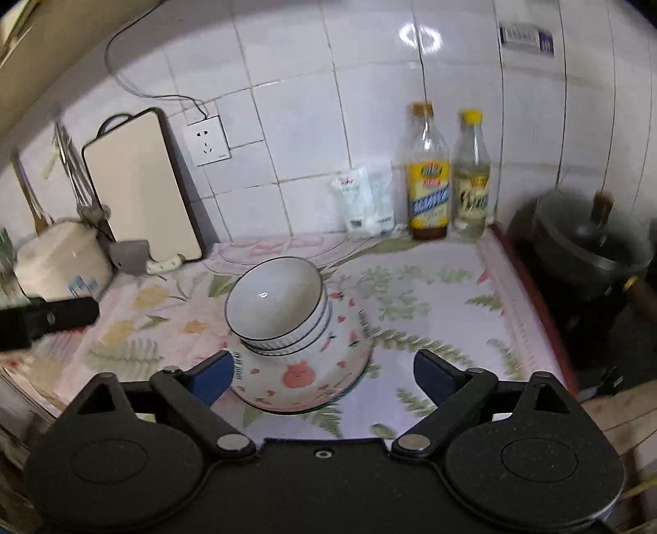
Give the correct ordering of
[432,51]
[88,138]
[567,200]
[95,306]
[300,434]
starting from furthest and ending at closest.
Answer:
[88,138]
[567,200]
[432,51]
[300,434]
[95,306]

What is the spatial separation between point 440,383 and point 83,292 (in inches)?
31.65

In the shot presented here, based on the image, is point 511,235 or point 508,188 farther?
point 511,235

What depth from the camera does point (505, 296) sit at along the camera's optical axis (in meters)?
0.433

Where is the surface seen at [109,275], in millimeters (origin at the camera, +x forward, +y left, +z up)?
(693, 591, 27)

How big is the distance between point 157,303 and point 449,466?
2.163ft

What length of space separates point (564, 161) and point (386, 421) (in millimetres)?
623

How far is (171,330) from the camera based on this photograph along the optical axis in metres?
0.517

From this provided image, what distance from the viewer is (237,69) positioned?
43.4 centimetres

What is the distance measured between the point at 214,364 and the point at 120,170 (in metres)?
0.676

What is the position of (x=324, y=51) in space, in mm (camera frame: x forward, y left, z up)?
(407, 0, 396)

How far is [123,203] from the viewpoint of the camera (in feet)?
1.971

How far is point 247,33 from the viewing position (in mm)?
385

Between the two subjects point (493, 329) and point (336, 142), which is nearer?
point (493, 329)

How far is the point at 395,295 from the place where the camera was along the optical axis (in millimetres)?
483

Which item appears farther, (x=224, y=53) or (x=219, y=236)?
(x=219, y=236)

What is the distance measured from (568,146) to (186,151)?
2.647ft

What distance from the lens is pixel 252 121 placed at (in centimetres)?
50.7

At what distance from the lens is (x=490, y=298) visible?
0.438 meters

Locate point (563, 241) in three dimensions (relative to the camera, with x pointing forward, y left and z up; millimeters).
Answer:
(355, -365, 66)

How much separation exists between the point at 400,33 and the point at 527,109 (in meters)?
0.275

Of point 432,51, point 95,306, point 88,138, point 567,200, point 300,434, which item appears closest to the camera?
point 95,306

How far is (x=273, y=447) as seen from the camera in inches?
2.22
